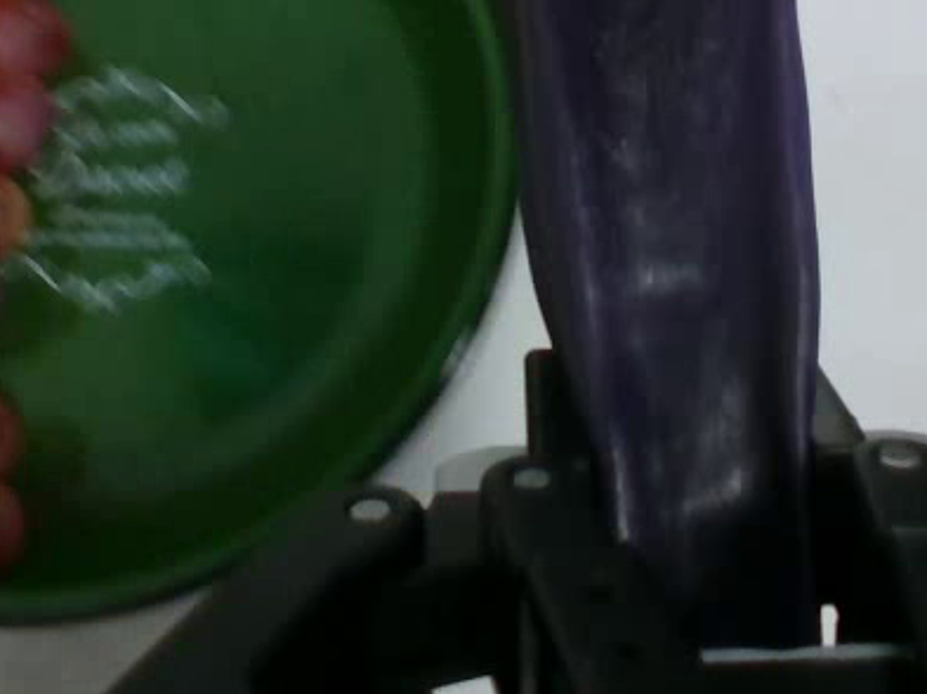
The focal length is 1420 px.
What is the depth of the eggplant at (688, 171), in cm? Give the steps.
Real size: about 3.5 cm
Opposite edges: (522, 192), (810, 157)
Apparent size = sqrt((810 - 522)^2 + (192 - 157)^2) = 290 px
Distance = focal length * real size / apparent size = 1420 * 3.5 / 290 = 17.1 cm
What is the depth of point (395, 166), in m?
0.359
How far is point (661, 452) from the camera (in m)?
0.166
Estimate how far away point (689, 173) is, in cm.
16.9
